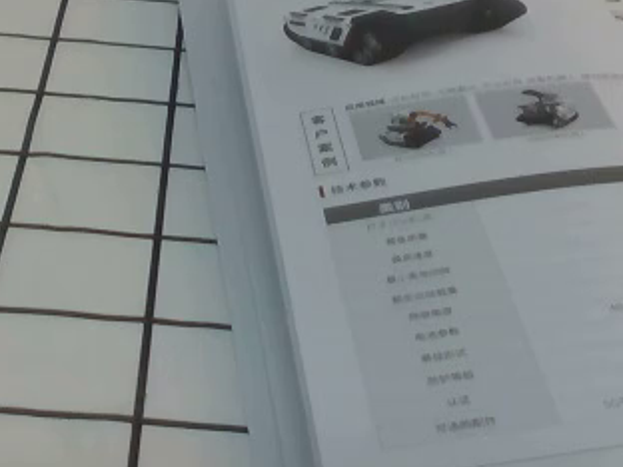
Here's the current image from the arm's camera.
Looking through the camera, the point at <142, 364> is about 345 millimetres away.
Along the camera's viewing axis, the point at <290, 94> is 447 millimetres out.
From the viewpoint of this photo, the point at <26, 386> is 333 millimetres away.
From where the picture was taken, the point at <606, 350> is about 337 millimetres away.
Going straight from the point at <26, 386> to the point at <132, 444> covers 37 millimetres.
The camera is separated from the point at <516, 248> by 369 millimetres.
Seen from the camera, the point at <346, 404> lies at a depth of 330 millimetres.
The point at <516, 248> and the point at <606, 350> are 46 millimetres apart.
